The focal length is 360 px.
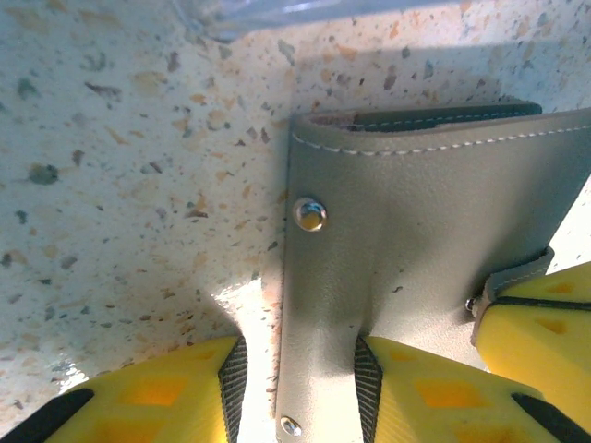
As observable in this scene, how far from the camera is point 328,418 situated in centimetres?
10.6

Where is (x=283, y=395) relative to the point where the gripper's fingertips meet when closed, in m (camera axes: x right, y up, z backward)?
(-0.005, -0.015, -0.008)

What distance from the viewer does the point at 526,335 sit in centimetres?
7.7

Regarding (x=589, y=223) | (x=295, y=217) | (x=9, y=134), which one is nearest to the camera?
(x=9, y=134)

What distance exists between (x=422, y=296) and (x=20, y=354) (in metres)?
0.09

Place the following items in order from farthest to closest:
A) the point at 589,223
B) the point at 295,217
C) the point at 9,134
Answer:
1. the point at 589,223
2. the point at 295,217
3. the point at 9,134

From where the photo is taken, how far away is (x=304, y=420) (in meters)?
0.10

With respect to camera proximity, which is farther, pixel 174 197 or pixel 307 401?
pixel 307 401

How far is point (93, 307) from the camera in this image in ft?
0.22

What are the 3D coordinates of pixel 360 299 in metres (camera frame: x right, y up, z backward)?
(0.014, -0.017, -0.079)

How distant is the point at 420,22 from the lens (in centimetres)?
6.8

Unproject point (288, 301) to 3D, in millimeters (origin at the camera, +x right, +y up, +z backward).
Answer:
(-2, -19, -83)

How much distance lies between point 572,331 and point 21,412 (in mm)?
114

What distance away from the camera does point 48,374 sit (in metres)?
0.07

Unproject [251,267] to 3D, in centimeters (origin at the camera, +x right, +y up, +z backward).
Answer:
(-1.0, -1.0, -8.0)

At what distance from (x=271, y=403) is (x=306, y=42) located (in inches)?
4.10

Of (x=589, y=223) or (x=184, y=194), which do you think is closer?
(x=184, y=194)

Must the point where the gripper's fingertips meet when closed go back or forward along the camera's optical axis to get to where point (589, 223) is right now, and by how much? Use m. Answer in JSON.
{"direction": "forward", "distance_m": 0.064}

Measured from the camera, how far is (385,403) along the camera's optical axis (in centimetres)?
6.3

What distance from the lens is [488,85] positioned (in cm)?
8.5

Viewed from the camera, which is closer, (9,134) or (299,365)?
(9,134)

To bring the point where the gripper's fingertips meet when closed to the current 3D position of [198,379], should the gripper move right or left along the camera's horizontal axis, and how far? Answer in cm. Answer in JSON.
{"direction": "left", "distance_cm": 1.9}

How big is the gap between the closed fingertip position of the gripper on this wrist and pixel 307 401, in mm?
16

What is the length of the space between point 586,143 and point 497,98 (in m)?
0.02

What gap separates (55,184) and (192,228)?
0.02 m

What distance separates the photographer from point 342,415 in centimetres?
10.8

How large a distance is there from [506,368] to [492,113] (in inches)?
2.47
